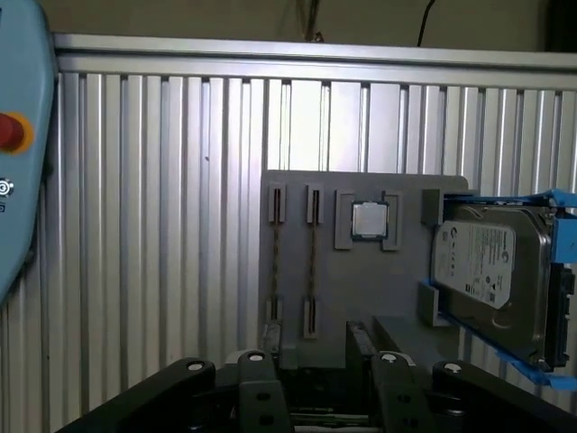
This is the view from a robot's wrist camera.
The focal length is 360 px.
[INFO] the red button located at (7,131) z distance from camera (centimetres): 29.8
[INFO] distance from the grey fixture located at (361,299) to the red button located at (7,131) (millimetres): 351
